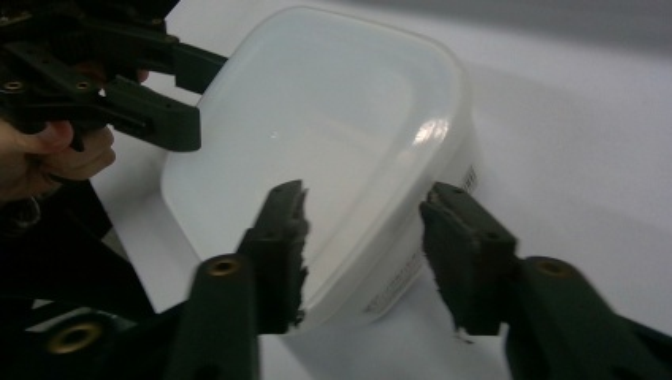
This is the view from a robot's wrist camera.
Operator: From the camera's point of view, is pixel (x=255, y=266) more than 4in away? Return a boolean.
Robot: false
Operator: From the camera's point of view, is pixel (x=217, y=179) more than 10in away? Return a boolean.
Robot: false
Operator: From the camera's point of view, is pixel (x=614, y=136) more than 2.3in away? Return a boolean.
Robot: true
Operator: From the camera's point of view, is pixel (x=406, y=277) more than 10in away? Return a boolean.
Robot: false
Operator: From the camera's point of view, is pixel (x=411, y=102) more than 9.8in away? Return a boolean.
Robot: false
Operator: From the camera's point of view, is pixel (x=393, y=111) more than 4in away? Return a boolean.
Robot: true
